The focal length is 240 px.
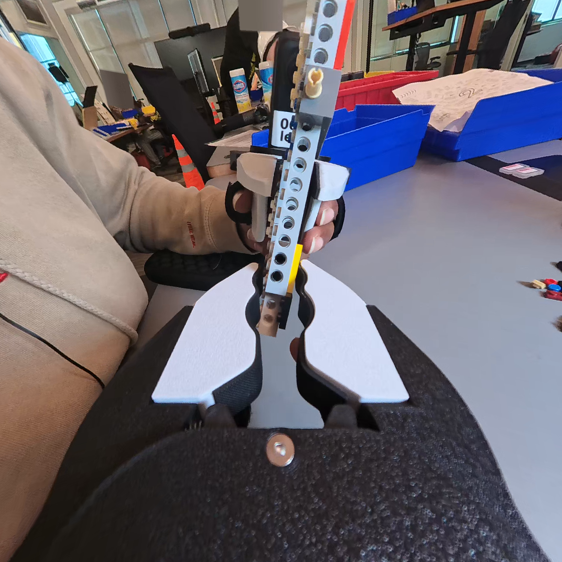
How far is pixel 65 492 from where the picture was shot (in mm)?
47

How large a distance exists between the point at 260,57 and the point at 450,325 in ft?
5.46

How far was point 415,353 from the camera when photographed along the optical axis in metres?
0.08

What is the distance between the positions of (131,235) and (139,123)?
4.54 meters

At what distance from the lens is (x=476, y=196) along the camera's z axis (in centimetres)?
37.3

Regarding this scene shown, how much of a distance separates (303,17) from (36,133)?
6870mm

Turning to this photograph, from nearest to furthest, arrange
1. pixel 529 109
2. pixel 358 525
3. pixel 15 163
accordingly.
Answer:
pixel 358 525 < pixel 15 163 < pixel 529 109

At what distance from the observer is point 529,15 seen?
11.913 feet

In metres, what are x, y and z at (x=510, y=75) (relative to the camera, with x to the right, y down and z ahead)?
(0.476, -0.427, 0.500)

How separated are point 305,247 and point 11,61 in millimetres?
308

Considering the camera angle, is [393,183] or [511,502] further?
[393,183]

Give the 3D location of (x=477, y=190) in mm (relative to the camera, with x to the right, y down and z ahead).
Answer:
(313, -144, 384)

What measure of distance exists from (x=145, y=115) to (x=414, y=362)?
495.4 centimetres

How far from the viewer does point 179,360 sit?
73 millimetres

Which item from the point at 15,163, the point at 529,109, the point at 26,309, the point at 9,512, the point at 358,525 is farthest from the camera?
the point at 529,109

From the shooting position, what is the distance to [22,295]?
0.16 m

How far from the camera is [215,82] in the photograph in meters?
2.86

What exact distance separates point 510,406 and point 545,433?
0.02 m

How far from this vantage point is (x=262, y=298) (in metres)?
0.12

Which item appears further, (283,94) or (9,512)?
(283,94)

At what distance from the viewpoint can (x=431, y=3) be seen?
2400 mm

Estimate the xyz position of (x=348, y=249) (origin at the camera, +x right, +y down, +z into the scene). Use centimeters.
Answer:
(9.0, -4.2, 32.1)

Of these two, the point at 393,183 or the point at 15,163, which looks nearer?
the point at 15,163
